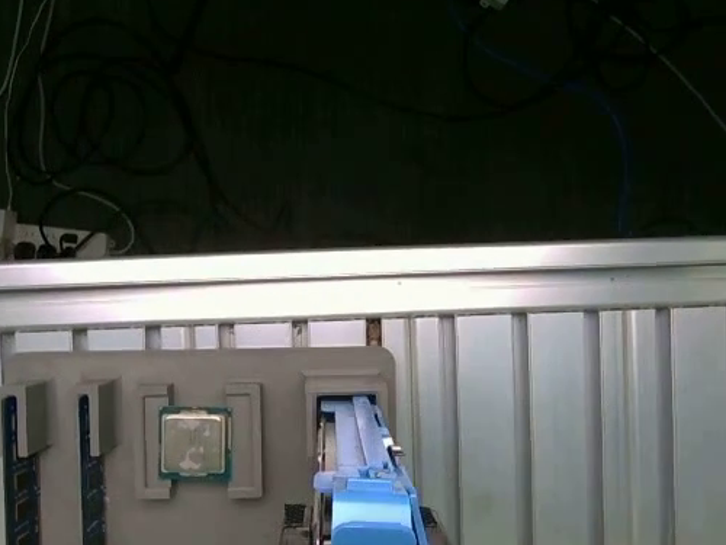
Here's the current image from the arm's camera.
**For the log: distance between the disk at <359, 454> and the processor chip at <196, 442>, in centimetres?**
Estimated: 14.0 cm.

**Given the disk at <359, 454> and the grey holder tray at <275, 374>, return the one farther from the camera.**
The farther one is the grey holder tray.

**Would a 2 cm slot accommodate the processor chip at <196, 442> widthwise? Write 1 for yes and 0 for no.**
0

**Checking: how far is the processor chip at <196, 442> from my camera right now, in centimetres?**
29.2 cm or so.

